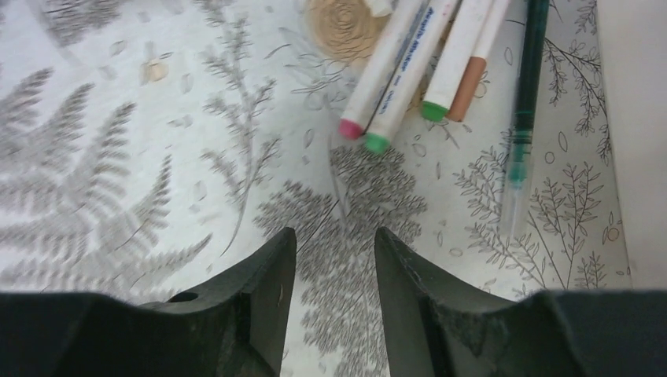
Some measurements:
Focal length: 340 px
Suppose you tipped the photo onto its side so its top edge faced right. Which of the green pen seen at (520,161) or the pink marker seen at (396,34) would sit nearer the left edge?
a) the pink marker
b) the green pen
b
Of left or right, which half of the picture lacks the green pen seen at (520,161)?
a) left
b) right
a
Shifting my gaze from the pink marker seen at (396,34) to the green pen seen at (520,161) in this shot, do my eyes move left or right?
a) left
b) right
b
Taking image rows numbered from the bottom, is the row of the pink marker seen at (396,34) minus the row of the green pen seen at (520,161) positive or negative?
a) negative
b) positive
b
